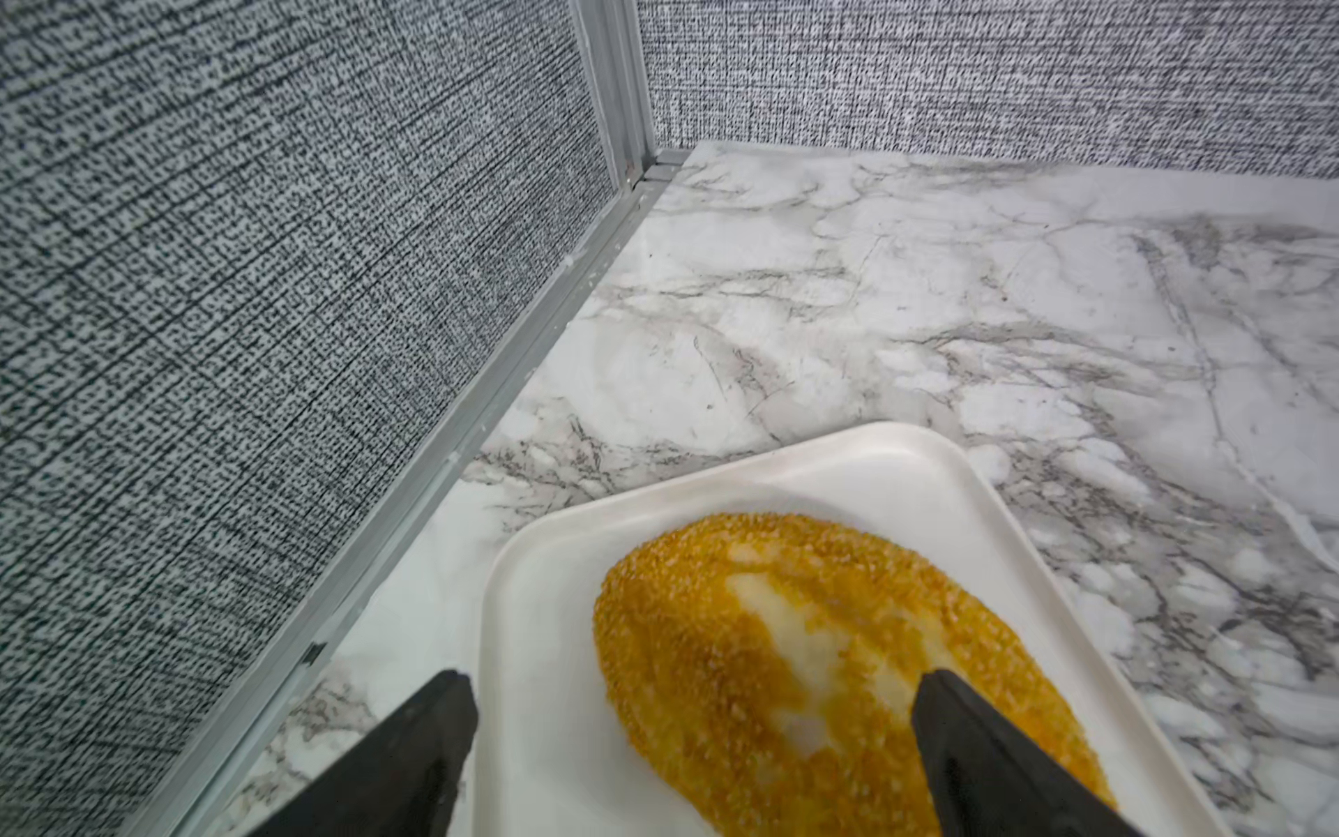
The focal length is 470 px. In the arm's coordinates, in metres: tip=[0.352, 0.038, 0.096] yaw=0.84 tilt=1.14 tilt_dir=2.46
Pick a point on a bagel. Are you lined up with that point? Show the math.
Bagel: at (724, 637)
Spot straight below the gripper: (697, 722)
Error right in the picture ≈ 0.008 m
Error up in the picture ≈ 0.018 m
Picture right, in the arm's axes = (cos(yaw), sin(yaw)) = (cos(0.84), sin(0.84)) = (0.667, 0.745)
Picture up, in the arm's axes = (-sin(yaw), cos(yaw)) = (-0.745, 0.667)
Move = error right · picture right + error up · picture up = 0.008 · (0.667, 0.745) + 0.018 · (-0.745, 0.667) = (-0.008, 0.018) m
Target = tip + move = (0.352, 0.038) + (-0.008, 0.018) = (0.344, 0.056) m
Distance to move = √((-0.008)² + 0.018²) = 0.01970 m
Lined up (within 0.02 m)? 0.01970 < 0.02, so yes
